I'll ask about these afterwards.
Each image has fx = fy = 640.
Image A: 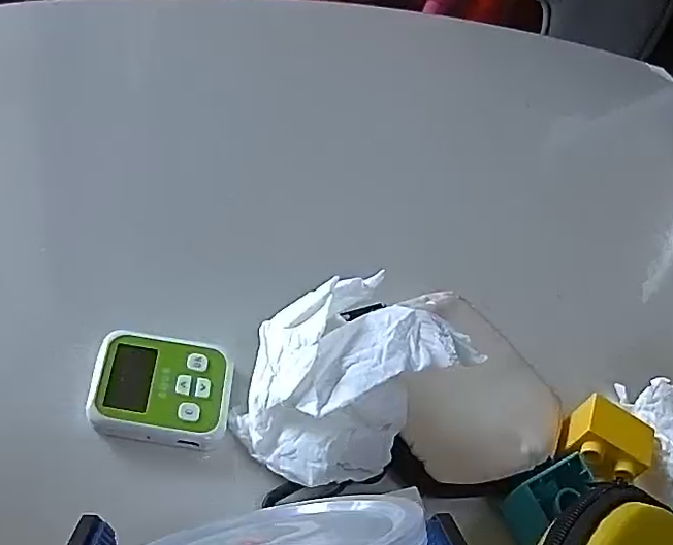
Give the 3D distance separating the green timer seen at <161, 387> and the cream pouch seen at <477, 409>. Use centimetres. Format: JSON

{"estimate_cm": 11.3}

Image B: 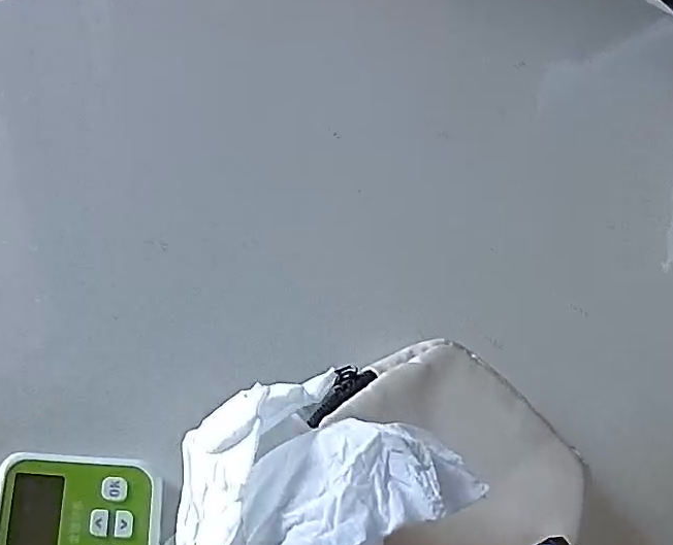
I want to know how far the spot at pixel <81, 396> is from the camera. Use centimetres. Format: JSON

{"estimate_cm": 17.8}

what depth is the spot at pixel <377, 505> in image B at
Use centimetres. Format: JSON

{"estimate_cm": 11.6}

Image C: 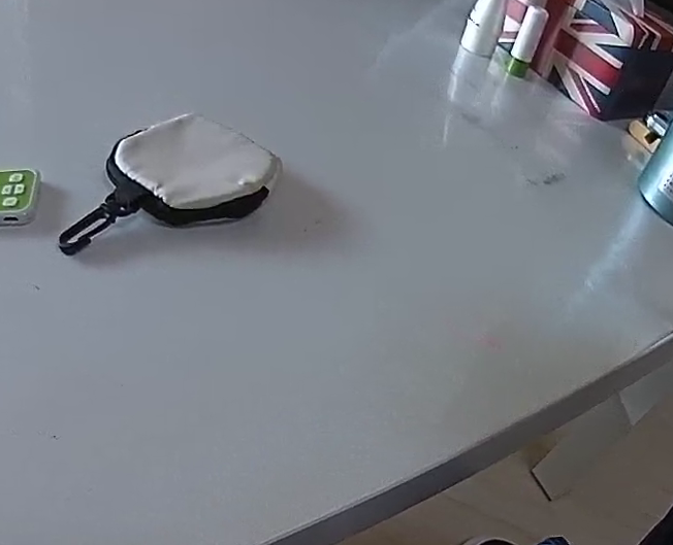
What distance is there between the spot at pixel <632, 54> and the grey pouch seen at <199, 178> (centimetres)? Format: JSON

{"estimate_cm": 38.7}

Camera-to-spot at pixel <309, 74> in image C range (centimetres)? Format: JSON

{"estimate_cm": 45.5}

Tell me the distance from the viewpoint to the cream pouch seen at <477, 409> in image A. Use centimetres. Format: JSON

{"estimate_cm": 22.4}

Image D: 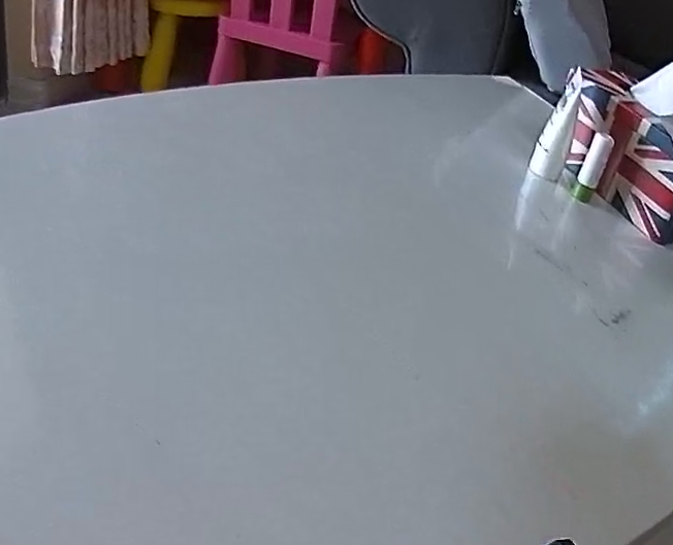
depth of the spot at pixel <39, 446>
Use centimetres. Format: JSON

{"estimate_cm": 27.2}

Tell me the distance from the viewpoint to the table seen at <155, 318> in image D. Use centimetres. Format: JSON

{"estimate_cm": 35.4}

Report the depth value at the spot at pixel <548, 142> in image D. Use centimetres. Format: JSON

{"estimate_cm": 56.5}

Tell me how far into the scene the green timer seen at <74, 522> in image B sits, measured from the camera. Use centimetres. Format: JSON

{"estimate_cm": 14.7}

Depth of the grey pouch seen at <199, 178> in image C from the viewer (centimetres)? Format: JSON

{"estimate_cm": 31.8}

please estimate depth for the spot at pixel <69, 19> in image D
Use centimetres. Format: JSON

{"estimate_cm": 127.7}

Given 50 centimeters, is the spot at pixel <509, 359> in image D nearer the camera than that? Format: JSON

{"estimate": true}

